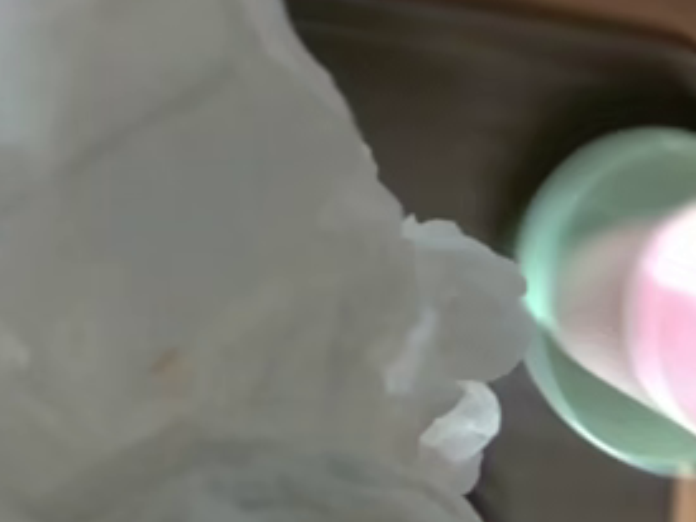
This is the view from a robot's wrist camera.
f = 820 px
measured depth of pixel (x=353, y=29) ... 32.8 centimetres
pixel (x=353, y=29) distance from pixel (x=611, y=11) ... 11.6 centimetres
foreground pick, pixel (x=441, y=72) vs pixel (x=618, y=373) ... pixel (x=618, y=373)
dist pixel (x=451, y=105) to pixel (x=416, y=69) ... 2.1 centimetres
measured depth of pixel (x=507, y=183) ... 34.3 centimetres
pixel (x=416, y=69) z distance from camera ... 33.4 centimetres
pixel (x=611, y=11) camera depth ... 35.4 centimetres
